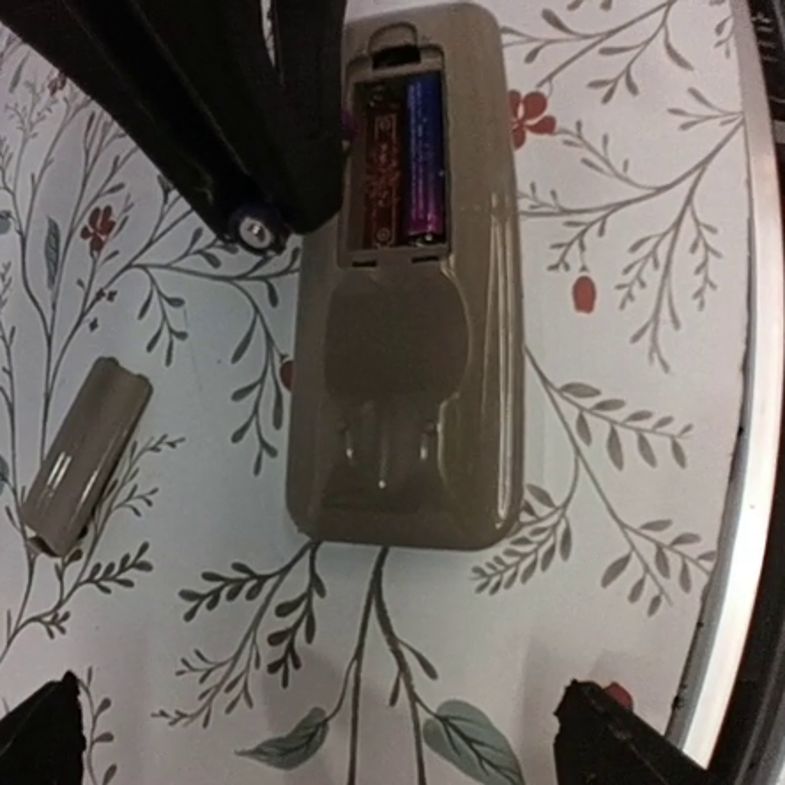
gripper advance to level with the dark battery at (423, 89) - 7.8 centimetres
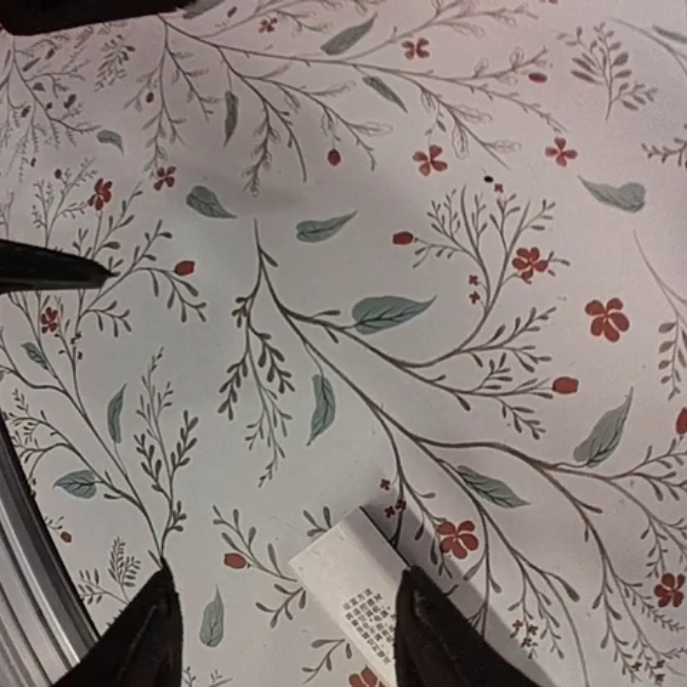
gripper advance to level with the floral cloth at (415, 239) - 11.8 centimetres
